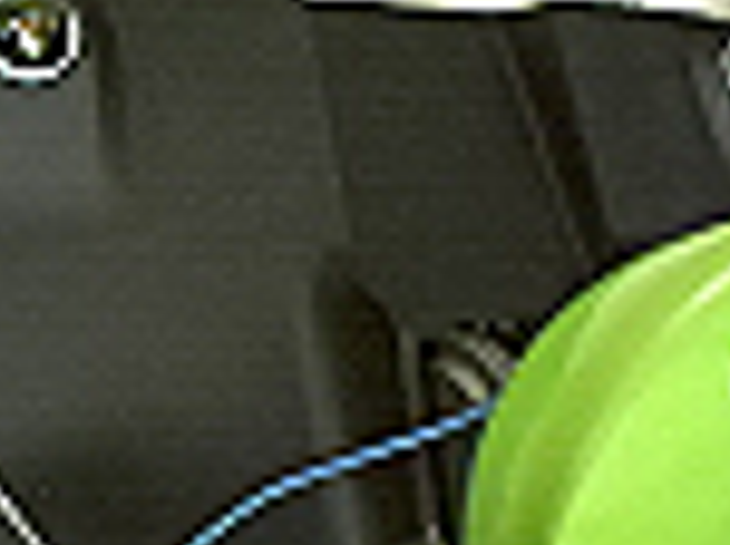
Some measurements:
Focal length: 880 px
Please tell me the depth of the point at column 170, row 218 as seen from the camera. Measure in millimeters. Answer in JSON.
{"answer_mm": 470}
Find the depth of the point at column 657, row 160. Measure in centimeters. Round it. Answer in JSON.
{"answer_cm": 64}
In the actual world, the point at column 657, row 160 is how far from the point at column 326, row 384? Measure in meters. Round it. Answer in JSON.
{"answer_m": 0.32}
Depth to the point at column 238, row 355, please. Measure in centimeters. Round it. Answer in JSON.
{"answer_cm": 46}
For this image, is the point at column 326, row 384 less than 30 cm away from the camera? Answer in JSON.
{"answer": false}
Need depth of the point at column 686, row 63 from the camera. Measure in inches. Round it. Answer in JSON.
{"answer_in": 27}
